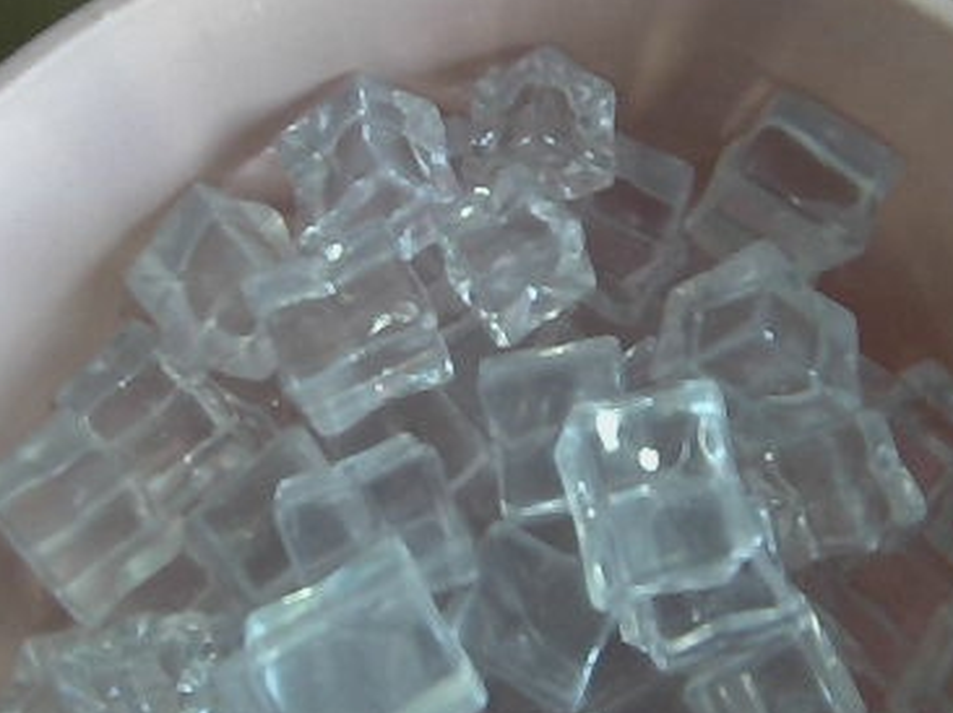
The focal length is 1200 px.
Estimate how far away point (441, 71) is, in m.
0.195
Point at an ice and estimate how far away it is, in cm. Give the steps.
Location: (803, 180)
Edges: (723, 156), (871, 233)
Apparent size = √((871 − 723)² + (233 − 156)²) = 167 px
Real size ≈ 2.6 cm
Depth = focal length × real size / apparent size = 1200 × 2.6 / 167 = 18.7 cm
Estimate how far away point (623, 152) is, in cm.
19.8
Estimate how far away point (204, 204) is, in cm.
19.4
